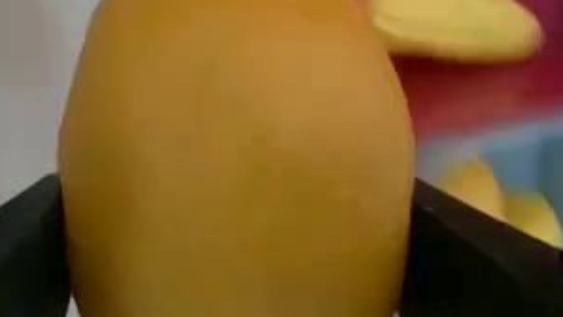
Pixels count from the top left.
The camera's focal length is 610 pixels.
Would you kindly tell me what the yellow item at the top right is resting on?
The yellow item at the top right appears to be on a red surface.
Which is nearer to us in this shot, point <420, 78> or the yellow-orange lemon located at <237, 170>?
The yellow-orange lemon located at <237, 170>.
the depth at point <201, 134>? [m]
About 0.078 m.
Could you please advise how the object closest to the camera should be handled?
Hold it gently but securely.
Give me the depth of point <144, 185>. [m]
About 0.079 m.
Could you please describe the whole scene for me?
A large, rounded yellow-orange object fills much of the view, with dark gripper fingers on either side of it. The background is blurry, with a pale area on the left and red and bluish areas on the right. Some smaller yellow objects can be seen on the right side.
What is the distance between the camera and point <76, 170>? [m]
About 0.084 m.
